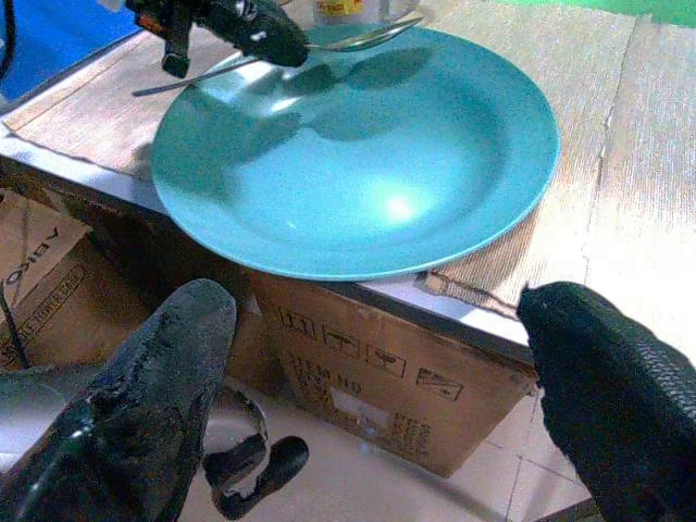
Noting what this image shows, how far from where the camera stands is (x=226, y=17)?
25.8 centimetres

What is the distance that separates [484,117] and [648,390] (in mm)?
241

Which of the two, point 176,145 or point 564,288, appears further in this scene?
point 176,145

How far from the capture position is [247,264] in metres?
0.200

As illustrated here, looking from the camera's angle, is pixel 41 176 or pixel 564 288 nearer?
pixel 564 288

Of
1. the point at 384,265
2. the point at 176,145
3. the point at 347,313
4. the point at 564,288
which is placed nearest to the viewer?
the point at 564,288

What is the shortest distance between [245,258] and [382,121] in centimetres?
14.5

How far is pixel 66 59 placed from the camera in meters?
0.407

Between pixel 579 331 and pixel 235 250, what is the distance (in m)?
0.162

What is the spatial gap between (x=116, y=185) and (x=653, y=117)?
359mm

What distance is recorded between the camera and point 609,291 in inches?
8.53

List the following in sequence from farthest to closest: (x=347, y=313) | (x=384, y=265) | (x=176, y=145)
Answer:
1. (x=347, y=313)
2. (x=176, y=145)
3. (x=384, y=265)

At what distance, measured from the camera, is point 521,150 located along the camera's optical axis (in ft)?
0.804

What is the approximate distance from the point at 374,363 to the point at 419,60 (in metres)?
0.331

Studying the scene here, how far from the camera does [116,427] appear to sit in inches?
2.37

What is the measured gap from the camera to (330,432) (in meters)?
0.852

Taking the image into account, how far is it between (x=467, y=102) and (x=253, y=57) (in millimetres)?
141

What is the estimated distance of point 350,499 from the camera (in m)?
0.795

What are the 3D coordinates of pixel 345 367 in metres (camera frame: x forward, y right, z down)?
(0.569, -0.003, 0.143)

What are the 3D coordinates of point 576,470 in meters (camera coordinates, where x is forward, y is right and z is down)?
(0.080, 0.042, 0.039)

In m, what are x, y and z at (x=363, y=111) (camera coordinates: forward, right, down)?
(0.300, 0.011, -0.098)

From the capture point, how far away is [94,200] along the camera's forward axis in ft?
0.967

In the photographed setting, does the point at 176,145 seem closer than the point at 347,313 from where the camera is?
Yes
